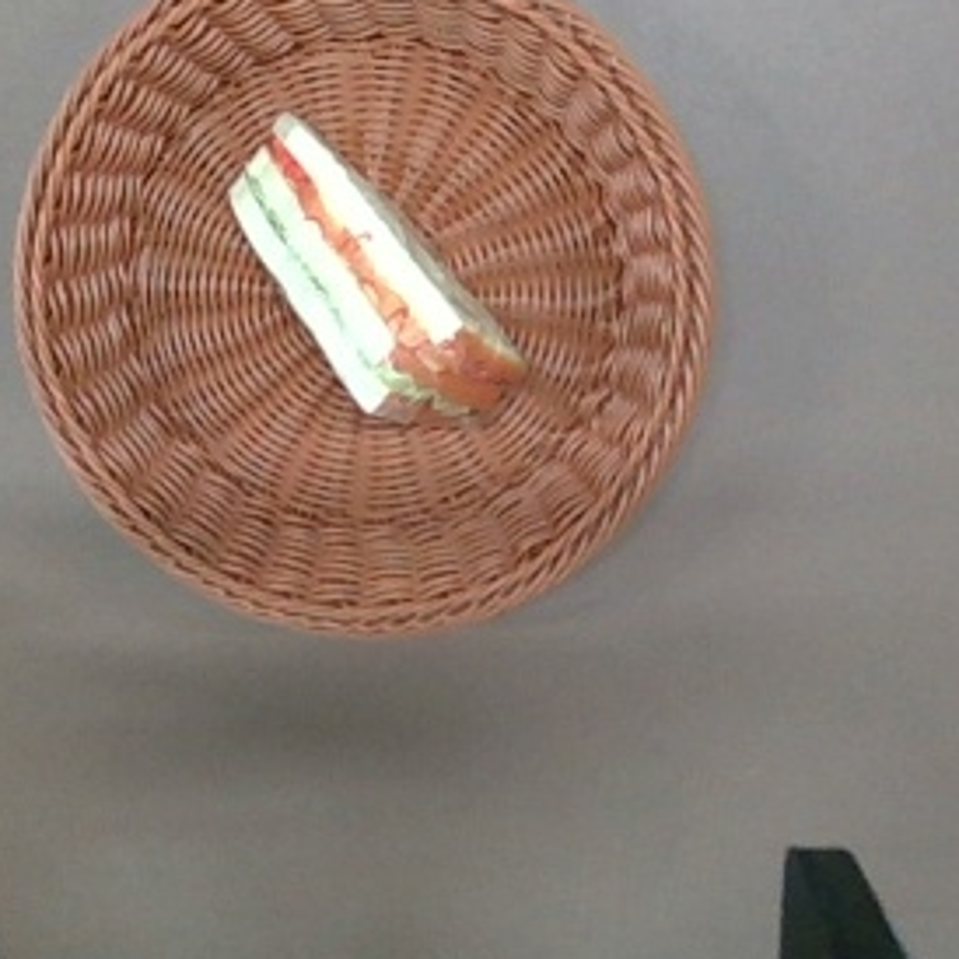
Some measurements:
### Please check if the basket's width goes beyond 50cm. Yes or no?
no

